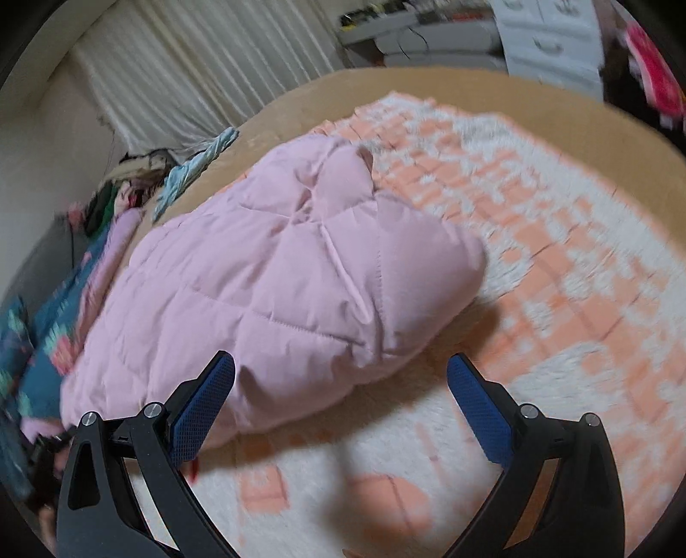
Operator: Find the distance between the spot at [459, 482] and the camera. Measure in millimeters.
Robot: Approximately 101 mm.
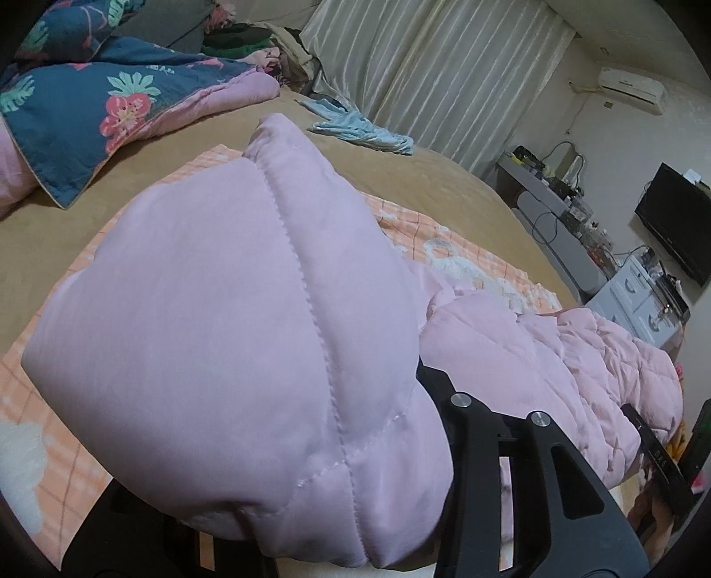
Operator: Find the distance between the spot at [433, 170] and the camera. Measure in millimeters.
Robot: Approximately 1058 mm.
